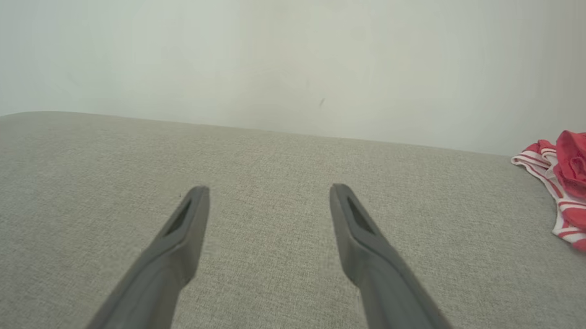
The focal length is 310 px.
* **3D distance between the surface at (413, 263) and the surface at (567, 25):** 43.7 cm
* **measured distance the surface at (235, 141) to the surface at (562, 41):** 45.8 cm
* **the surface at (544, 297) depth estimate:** 17.0 cm
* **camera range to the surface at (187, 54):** 56.8 cm
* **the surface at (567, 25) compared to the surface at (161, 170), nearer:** the surface at (161, 170)
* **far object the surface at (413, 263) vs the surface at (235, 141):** the surface at (235, 141)
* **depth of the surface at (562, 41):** 41.8 cm
